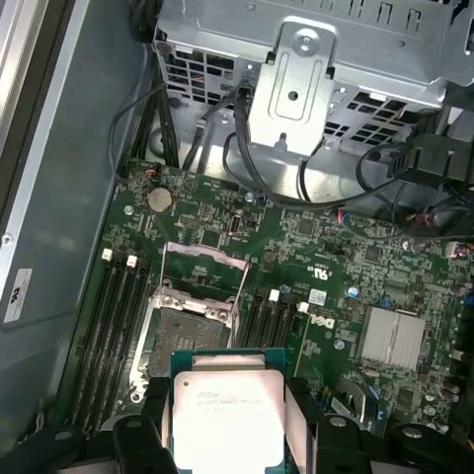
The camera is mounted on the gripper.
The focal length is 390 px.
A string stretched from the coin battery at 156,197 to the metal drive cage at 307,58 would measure 152 millimetres.
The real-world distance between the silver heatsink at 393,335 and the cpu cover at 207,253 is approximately 161 millimetres.
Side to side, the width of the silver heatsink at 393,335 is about 47 millimetres.
